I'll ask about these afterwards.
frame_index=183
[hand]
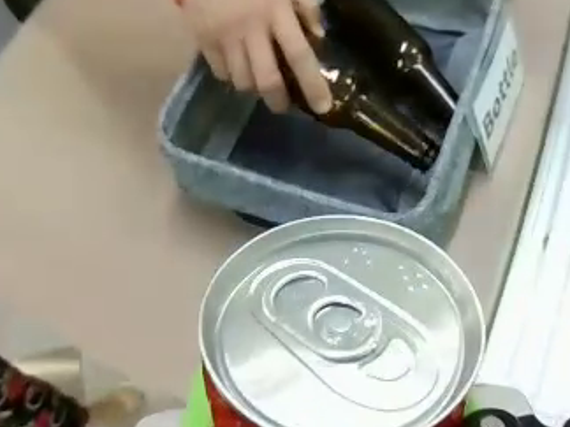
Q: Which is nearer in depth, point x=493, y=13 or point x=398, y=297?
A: point x=398, y=297
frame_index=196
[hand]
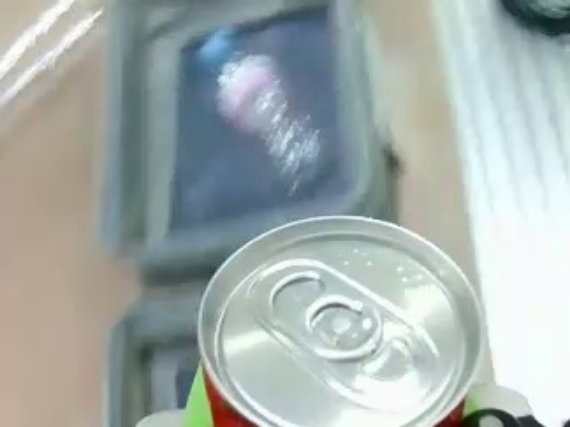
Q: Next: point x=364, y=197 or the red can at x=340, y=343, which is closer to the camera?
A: the red can at x=340, y=343
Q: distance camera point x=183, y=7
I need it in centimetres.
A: 62.7 cm
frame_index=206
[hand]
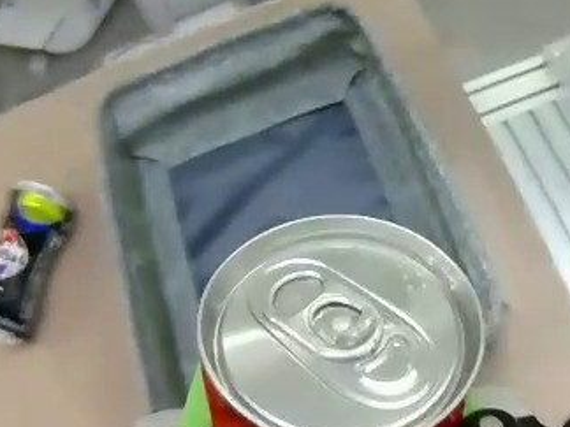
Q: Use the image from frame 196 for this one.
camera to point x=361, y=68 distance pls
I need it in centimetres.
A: 46.3 cm
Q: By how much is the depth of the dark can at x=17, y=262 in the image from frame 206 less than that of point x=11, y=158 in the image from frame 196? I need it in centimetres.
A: 17.4 cm
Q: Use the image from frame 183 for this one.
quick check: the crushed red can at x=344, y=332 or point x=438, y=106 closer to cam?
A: the crushed red can at x=344, y=332
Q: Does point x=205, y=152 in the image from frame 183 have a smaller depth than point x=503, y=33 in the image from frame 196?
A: yes
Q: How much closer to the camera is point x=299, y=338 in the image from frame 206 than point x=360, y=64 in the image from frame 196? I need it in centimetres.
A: 35.2 cm
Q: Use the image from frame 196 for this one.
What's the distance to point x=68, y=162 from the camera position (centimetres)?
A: 63.3 cm
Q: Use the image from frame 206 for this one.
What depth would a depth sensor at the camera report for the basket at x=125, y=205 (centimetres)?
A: 47.0 cm
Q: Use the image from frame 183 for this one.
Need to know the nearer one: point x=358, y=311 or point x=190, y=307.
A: point x=358, y=311
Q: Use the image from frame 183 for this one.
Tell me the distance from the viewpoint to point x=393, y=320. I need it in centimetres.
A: 11.3 cm
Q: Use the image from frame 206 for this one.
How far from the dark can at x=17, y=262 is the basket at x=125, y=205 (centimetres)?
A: 10.8 cm
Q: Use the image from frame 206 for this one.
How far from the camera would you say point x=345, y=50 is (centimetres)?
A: 50.0 cm
